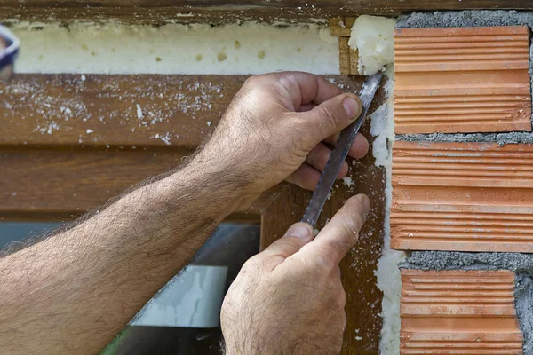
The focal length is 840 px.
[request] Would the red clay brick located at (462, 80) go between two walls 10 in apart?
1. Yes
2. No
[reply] 1
